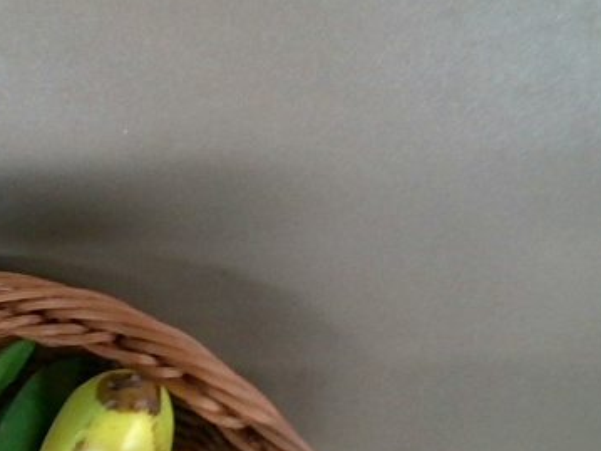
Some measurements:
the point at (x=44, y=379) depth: 8.2 in
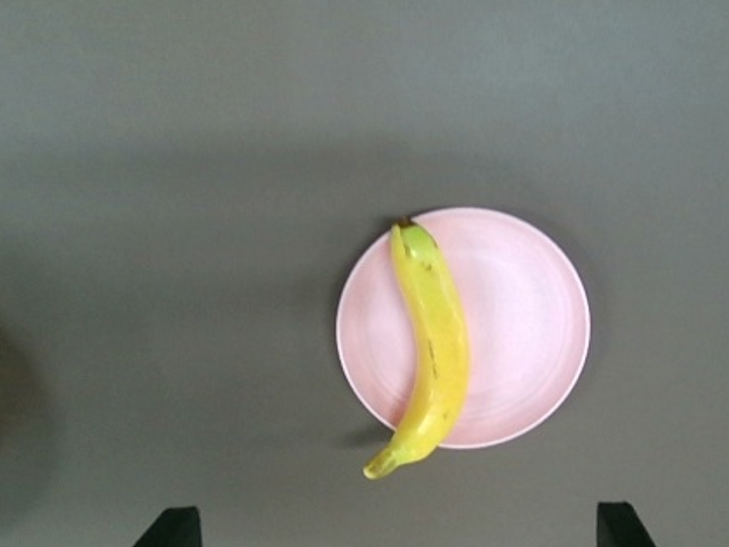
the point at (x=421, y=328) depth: 19.8 in
